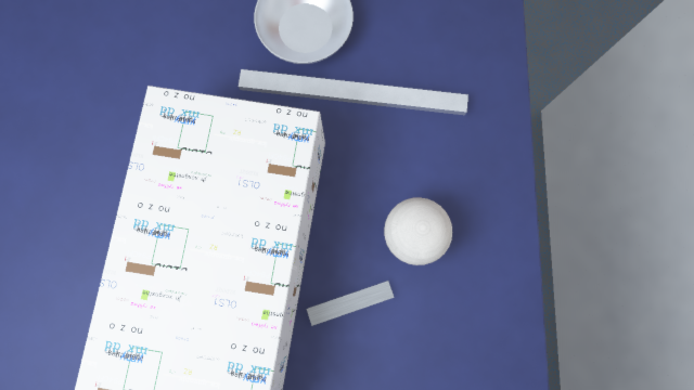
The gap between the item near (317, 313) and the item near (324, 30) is 207 millimetres.
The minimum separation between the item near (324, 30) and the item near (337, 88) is 11 millimetres.
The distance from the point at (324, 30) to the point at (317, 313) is 265 millimetres.
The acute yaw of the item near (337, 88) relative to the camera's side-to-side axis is 7°.
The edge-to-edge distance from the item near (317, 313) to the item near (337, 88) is 161 millimetres.
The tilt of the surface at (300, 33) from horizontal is 0°.
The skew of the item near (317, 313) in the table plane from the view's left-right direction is 19°.
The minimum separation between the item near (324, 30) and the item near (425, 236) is 149 millimetres.
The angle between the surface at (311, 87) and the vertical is 90°.
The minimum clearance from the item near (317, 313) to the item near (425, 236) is 25 millimetres.
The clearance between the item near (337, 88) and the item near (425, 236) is 90 millimetres.
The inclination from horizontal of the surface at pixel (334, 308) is 0°.
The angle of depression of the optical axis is 80°.
